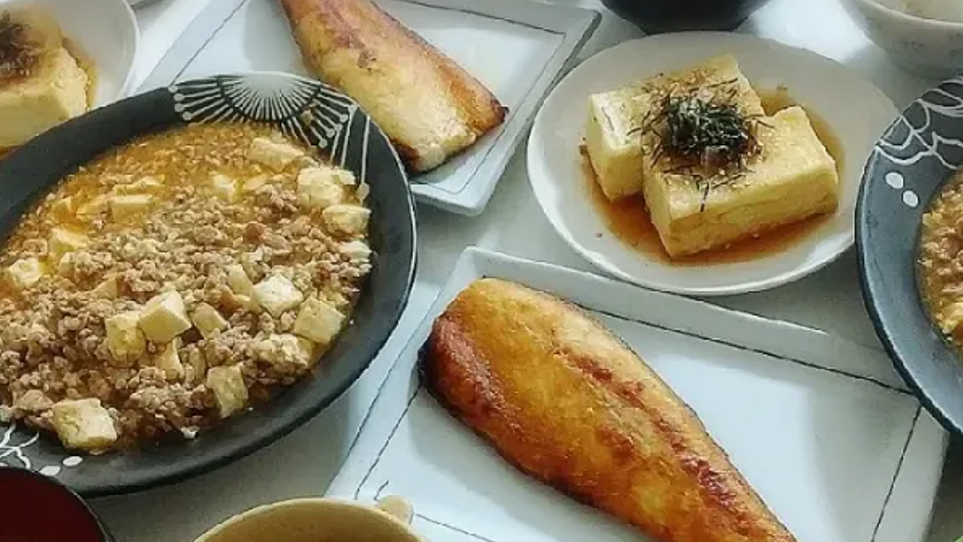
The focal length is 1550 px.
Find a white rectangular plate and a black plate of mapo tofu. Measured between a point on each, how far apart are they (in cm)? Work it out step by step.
White rectangular plate: at (746, 405), depth ≈ 56.0 cm
Black plate of mapo tofu: at (165, 282), depth ≈ 60.4 cm
Offset in the image plane ≈ 22.5 cm
Depth offset = 60.4 - 56.0 = 4.4 cm
Straight-line distance = √(offset in the image plane² + depth offset²) = √(22.5² + 4.4²) = 22.9 cm
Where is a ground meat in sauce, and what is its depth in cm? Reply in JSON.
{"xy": [157, 253], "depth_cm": 61.5}
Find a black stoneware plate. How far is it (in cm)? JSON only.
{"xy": [68, 151], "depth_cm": 65.1}
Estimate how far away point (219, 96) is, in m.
0.662
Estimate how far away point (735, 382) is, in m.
0.567
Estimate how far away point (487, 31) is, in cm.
70.6
